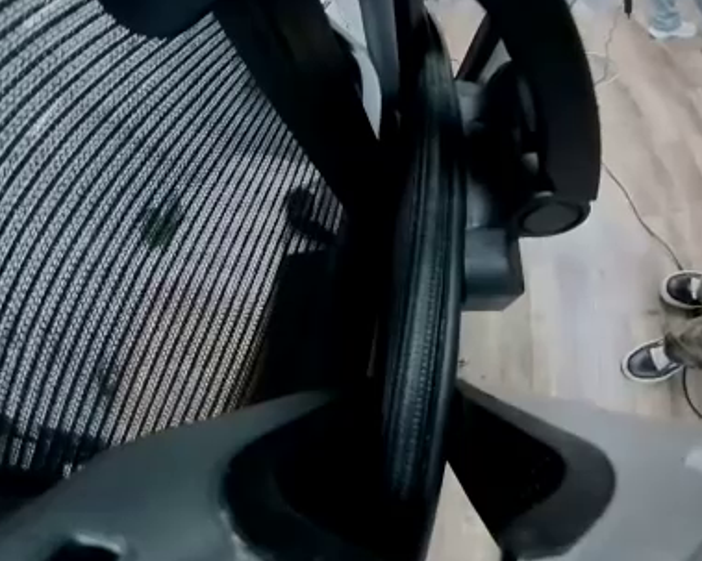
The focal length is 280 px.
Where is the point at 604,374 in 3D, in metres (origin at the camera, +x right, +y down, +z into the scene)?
(0.699, 0.300, 0.584)

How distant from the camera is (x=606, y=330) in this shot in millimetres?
610

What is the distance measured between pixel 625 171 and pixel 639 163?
0.230ft

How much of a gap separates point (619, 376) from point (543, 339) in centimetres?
25.5

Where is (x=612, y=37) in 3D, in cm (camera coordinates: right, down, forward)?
(128.0, -124.4, 70.8)

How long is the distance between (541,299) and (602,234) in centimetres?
30.8

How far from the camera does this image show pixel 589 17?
80.8 cm

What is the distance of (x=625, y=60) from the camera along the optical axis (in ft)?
2.168

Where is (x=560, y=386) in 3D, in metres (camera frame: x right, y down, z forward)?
(0.595, 0.335, 0.663)

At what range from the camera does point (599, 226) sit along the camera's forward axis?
0.684 metres

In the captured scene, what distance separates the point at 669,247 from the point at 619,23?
140.0cm

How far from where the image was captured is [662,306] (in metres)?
0.506

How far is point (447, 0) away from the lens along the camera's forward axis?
1659 millimetres

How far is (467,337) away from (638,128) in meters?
1.069

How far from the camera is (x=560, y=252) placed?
2.482ft

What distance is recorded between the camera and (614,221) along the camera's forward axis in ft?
2.135

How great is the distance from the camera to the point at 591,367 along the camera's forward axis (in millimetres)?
616
